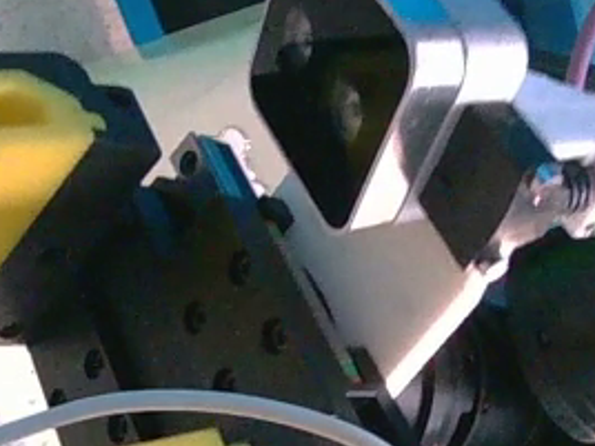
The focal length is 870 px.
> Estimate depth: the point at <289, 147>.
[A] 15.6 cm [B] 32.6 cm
A
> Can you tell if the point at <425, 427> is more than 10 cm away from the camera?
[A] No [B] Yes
B
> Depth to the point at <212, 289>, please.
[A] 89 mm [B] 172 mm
B
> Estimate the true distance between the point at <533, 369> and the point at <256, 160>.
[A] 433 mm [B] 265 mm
B
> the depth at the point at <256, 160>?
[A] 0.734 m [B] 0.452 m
B
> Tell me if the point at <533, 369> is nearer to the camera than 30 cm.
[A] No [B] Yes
B
